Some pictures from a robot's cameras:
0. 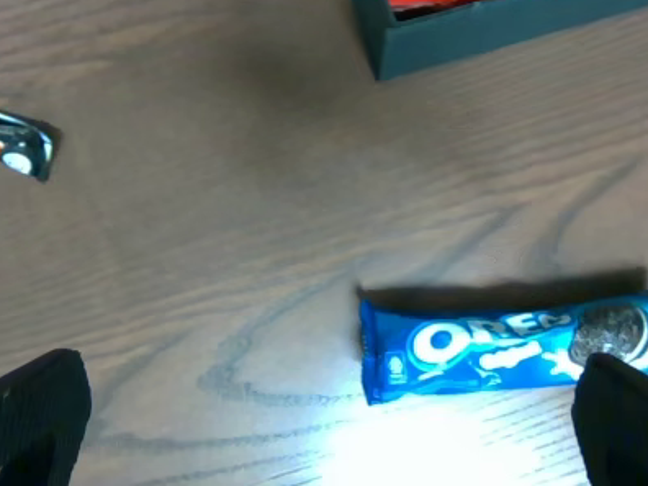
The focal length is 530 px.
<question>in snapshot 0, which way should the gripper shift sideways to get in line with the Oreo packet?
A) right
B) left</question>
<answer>A) right</answer>
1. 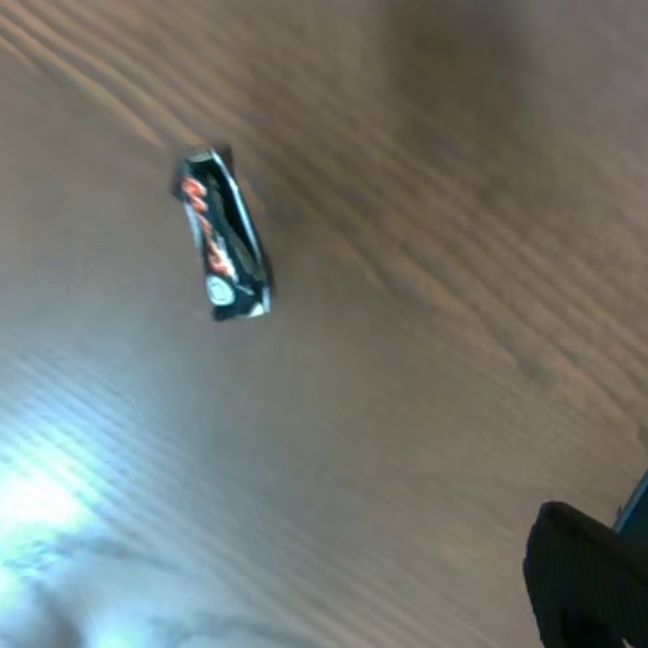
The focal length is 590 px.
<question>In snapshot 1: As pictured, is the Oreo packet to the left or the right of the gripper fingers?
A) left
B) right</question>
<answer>A) left</answer>
